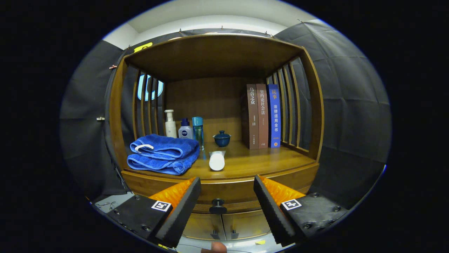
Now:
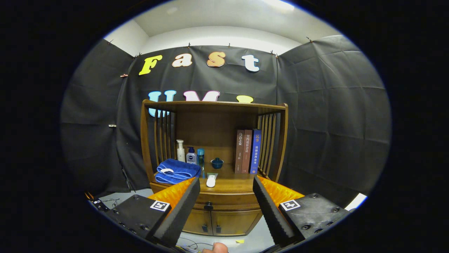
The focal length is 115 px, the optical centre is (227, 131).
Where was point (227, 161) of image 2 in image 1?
[235, 137]
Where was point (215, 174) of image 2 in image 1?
[222, 152]
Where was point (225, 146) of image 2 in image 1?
[230, 117]
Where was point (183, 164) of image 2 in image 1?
[173, 140]
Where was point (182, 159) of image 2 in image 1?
[172, 135]
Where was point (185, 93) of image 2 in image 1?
hidden
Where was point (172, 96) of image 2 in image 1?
hidden
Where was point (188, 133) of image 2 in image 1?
[181, 104]
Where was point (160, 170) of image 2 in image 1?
[134, 147]
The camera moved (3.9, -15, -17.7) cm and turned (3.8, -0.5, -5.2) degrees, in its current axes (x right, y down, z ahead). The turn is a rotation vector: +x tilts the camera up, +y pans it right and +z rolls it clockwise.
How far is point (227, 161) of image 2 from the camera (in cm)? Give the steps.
Match in image 1: (235, 137)
Lens distortion: too large to triangulate
Depth ~ 74.0 cm
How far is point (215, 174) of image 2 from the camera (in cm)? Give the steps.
Match in image 1: (222, 152)
Lens distortion: too large to triangulate
Depth ~ 55.2 cm
